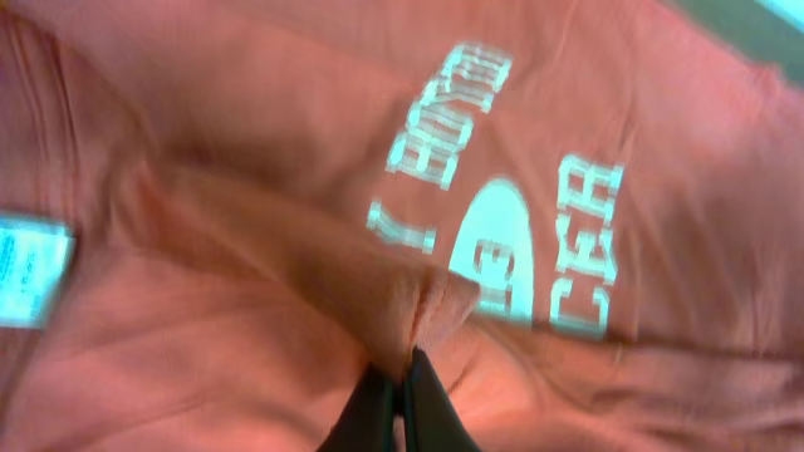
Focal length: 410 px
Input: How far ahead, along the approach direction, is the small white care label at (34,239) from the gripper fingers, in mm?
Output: 59 millimeters.
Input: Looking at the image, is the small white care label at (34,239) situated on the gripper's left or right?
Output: Left.
